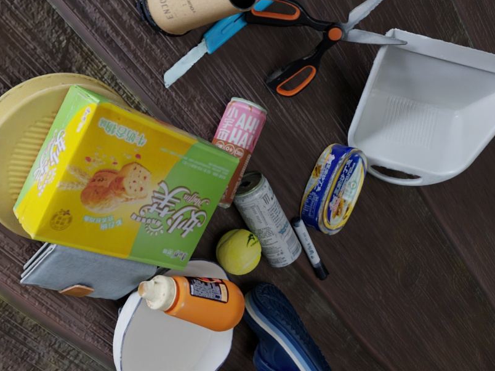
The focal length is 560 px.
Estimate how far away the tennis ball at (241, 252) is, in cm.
81.1
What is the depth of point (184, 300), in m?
0.67
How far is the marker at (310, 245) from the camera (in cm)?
92.3
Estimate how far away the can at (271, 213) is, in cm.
83.6
